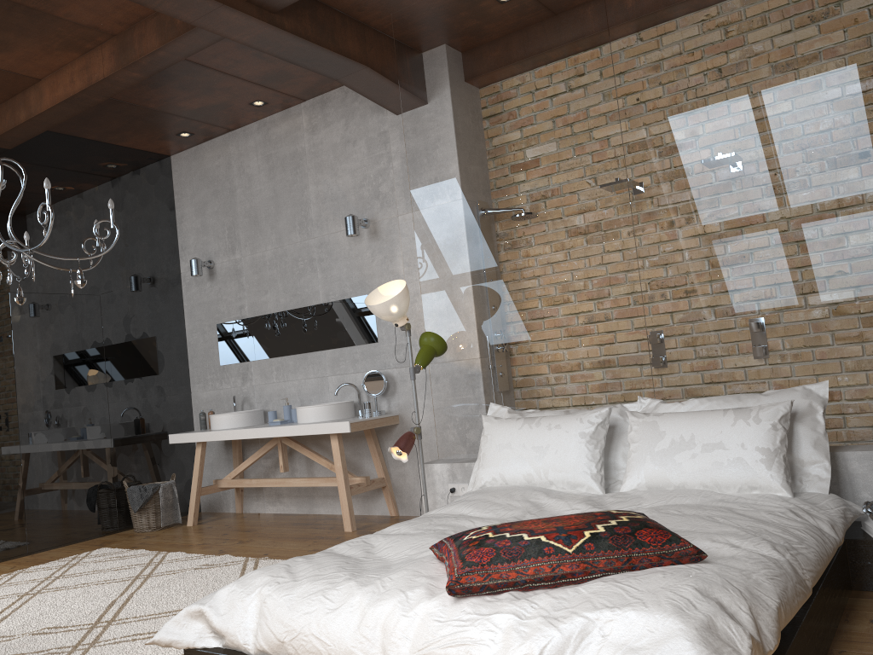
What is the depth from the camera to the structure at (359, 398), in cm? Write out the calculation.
Edges: (335, 389), (362, 415)
Actual span parallel to the image plane ≈ 28.8 cm
Apparent span = √((362 − 335)² + (415 − 389)²) = 37 px
Focal length ≈ 760 px
Distance from the camera = focal length × actual span ÷ apparent span = 760 × 28.8 ÷ 37 = 591.6 cm
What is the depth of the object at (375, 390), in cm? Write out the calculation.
Edges: (386, 379), (375, 415)
Actual span parallel to the image plane ≈ 28.9 cm
Apparent span = √((386 − 375)² + (415 − 379)²) = 38 px
Distance from the camera = focal length × actual span ÷ apparent span = 760 × 28.9 ÷ 38 = 578.0 cm
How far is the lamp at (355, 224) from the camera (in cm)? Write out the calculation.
Edges: (345, 225), (369, 225)
Actual span parallel to the image plane ≈ 18.2 cm
Apparent span = 369 − 345 = 24 px
Distance from the camera = focal length × actual span ÷ apparent span = 760 × 18.2 ÷ 24 = 576.3 cm
